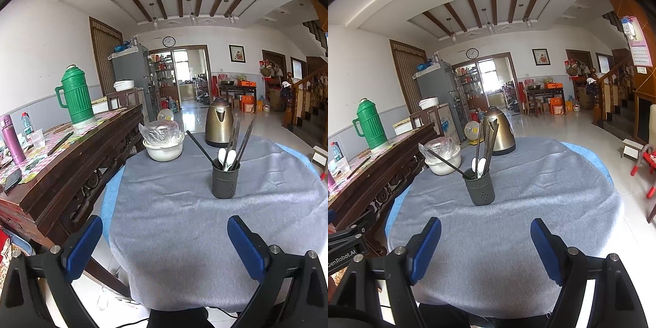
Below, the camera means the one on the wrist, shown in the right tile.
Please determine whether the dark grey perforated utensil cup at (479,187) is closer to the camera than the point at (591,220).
no
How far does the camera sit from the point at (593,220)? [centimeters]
That's 31.2 cm.
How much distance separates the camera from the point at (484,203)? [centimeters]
The camera is 45.5 cm from the point at (484,203).
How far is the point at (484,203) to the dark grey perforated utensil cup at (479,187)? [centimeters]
Best guess: 6.2 cm.
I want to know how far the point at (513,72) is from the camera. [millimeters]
4078 mm, roughly.
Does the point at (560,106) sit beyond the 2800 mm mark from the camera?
yes
